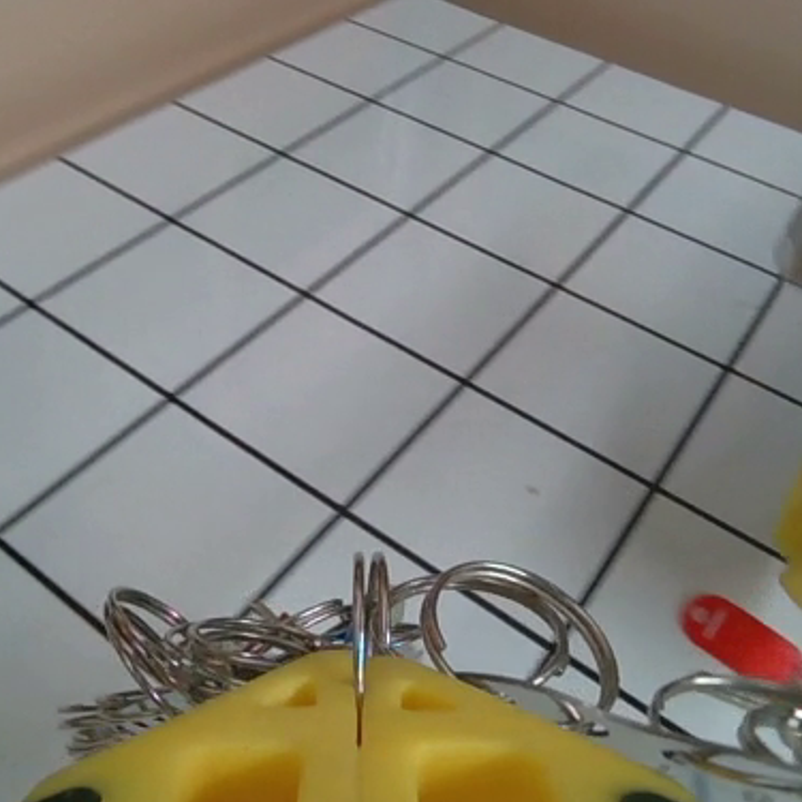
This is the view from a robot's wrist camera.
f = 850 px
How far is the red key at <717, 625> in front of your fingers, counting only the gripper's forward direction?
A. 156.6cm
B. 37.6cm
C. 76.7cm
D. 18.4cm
D
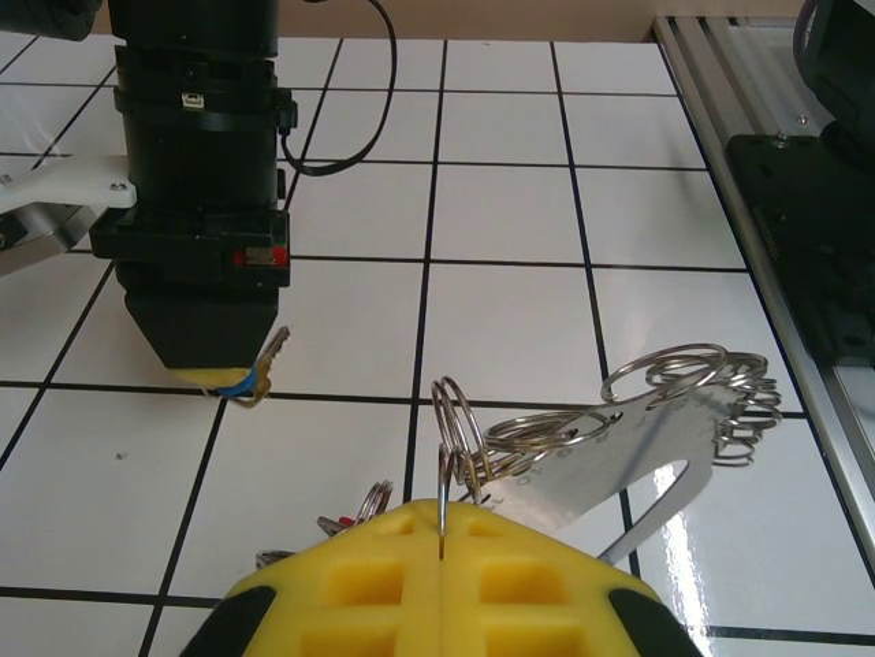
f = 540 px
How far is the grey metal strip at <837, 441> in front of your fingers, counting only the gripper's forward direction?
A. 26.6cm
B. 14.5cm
B
